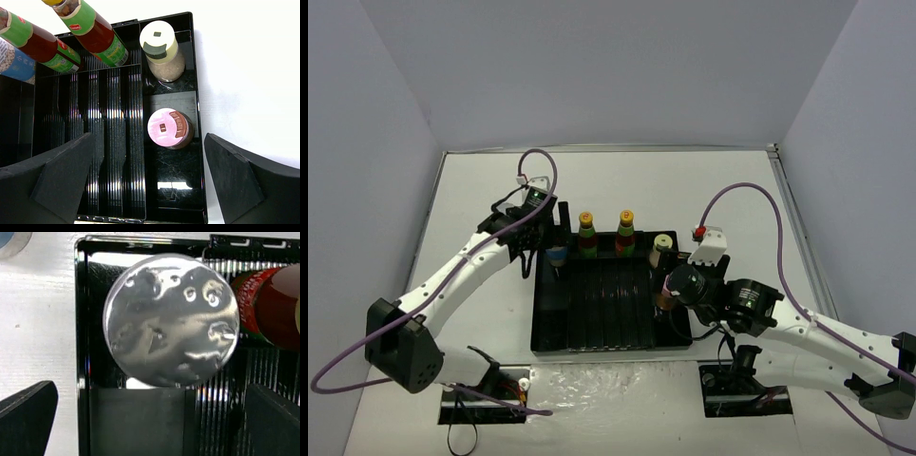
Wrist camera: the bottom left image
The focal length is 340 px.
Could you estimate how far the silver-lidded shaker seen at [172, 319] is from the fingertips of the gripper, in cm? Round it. 3 cm
